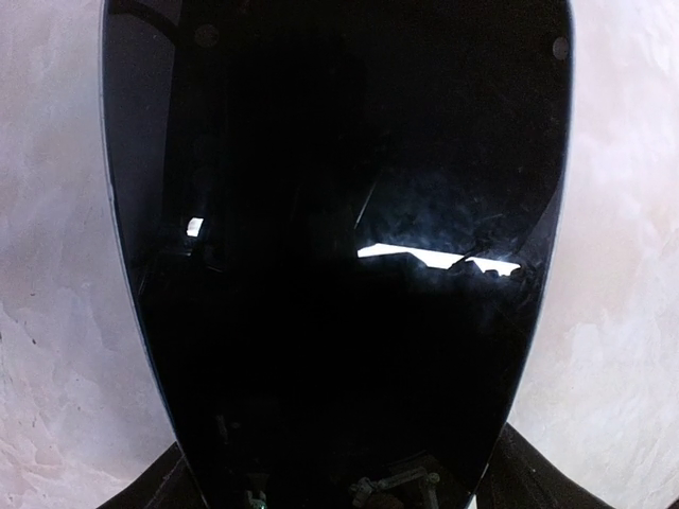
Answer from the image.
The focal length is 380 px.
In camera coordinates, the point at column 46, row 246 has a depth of 8.8 centimeters.
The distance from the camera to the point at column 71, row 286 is 9.0 centimeters.
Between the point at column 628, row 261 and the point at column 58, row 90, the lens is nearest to the point at column 58, row 90.
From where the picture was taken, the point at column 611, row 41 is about 10.1 centimeters away.
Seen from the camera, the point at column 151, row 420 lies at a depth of 9.5 centimeters.
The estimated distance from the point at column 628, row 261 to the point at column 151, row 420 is 16.7 centimeters.
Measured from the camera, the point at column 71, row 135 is 8.7 centimeters away.
